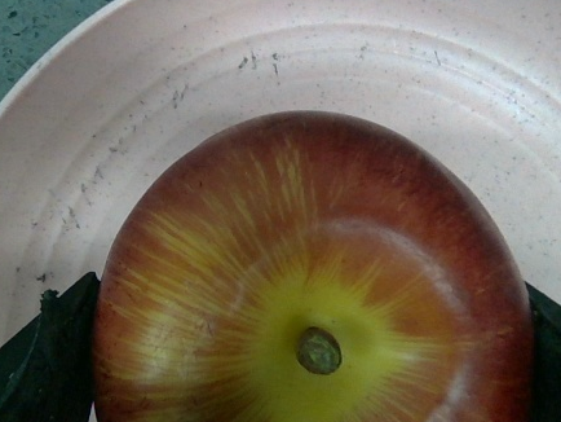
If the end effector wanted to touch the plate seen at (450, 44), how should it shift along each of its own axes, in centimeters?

5.0 centimetres right, 3.0 centimetres up and 7.7 centimetres forward.

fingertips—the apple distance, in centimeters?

2.7 centimetres away.

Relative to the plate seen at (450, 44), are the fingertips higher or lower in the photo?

The fingertips are lower in the photo.

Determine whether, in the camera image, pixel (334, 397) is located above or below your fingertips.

In the camera image, pixel (334, 397) is below the fingertips.

